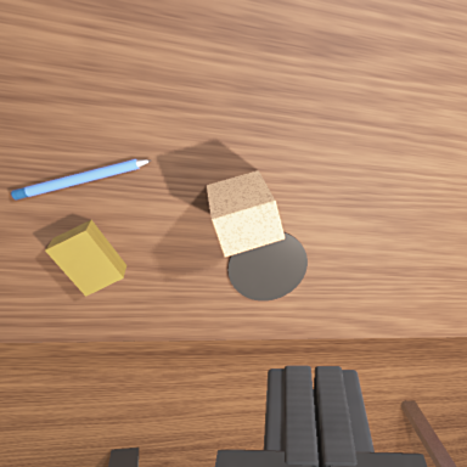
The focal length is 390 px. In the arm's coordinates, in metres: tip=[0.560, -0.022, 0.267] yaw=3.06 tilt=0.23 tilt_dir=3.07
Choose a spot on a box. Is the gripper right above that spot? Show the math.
Box: at (243, 213)
Going straight down, the gripper lands at: (221, 142)
Offset right in the picture ≈ 0.010 m
Offset up in the picture ≈ -0.043 m
Picture right, in the arm's axes = (cos(yaw), sin(yaw)) = (cos(3.06), sin(3.06)) = (-0.997, 0.082)
Picture up, in the arm's axes = (-sin(yaw), cos(yaw)) = (-0.082, -0.997)
Move = offset right × picture right + offset up × picture up = 0.010 × (-0.997, 0.082) + (-0.043) × (-0.082, -0.997) = (-0.006, 0.044) m
Goal = tip + move = (0.560, -0.022) + (-0.006, 0.044) = (0.554, 0.022) m
Distance to move = √((-0.006)² + 0.044²) = 0.044 m
Lined up (within 0.02 m)? 0.044 ≥ 0.02, so no
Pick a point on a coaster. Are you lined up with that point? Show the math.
Coaster: at (269, 269)
Going straight down, the gripper lands at: (221, 142)
Offset right in the picture ≈ 0.052 m
Offset up in the picture ≈ -0.164 m
Picture right, in the arm's axes = (cos(yaw), sin(yaw)) = (cos(3.06), sin(3.06)) = (-0.997, 0.082)
Picture up, in the arm's axes = (-sin(yaw), cos(yaw)) = (-0.082, -0.997)
Move = offset right × picture right + offset up × picture up = 0.052 × (-0.997, 0.082) + (-0.164) × (-0.082, -0.997) = (-0.038, 0.168) m
Goal = tip + move = (0.560, -0.022) + (-0.038, 0.168) = (0.522, 0.146) m
Distance to move = √((-0.038)² + 0.168²) = 0.172 m
Lined up (within 0.02 m)? 0.172 ≥ 0.02, so no
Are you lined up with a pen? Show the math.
Pen: at (78, 179)
Going straight down, the gripper lands at: (221, 142)
Offset right in the picture ≈ -0.147 m
Offset up in the picture ≈ -0.029 m
Picture right, in the arm's axes = (cos(yaw), sin(yaw)) = (cos(3.06), sin(3.06)) = (-0.997, 0.082)
Picture up, in the arm's axes = (-sin(yaw), cos(yaw)) = (-0.082, -0.997)
Move = offset right × picture right + offset up × picture up = -0.147 × (-0.997, 0.082) + (-0.029) × (-0.082, -0.997) = (0.149, 0.017) m
Goal = tip + move = (0.560, -0.022) + (0.149, 0.017) = (0.709, -0.005) m
Distance to move = √(0.149² + 0.017²) = 0.150 m
Lined up (within 0.02 m)? 0.150 ≥ 0.02, so no
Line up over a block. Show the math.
Block: at (86, 258)
Going straight down, the gripper lands at: (221, 142)
Offset right in the picture ≈ -0.151 m
Offset up in the picture ≈ -0.112 m
Picture right, in the arm's axes = (cos(yaw), sin(yaw)) = (cos(3.06), sin(3.06)) = (-0.997, 0.082)
Picture up, in the arm's axes = (-sin(yaw), cos(yaw)) = (-0.082, -0.997)
Move = offset right × picture right + offset up × picture up = -0.151 × (-0.997, 0.082) + (-0.112) × (-0.082, -0.997) = (0.160, 0.099) m
Goal = tip + move = (0.560, -0.022) + (0.160, 0.099) = (0.720, 0.077) m
Distance to move = √(0.160² + 0.099²) = 0.188 m
Lined up before moving (within 0.02 m)? 0.188 ≥ 0.02, so no
